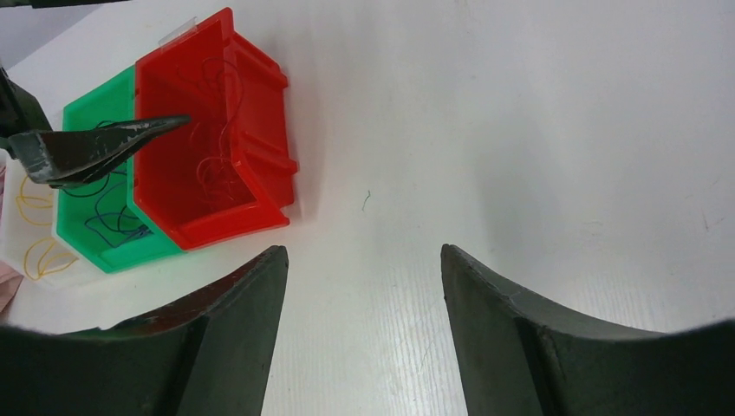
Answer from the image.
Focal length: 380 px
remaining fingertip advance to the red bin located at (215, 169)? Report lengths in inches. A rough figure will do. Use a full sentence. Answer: The forward distance from the fingertips along the gripper's pointing direction to the red bin located at (215, 169) is 7 in.
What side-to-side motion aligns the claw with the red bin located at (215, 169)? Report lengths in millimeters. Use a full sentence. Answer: The left/right displacement of the red bin located at (215, 169) relative to the tool tip is 145 mm left.
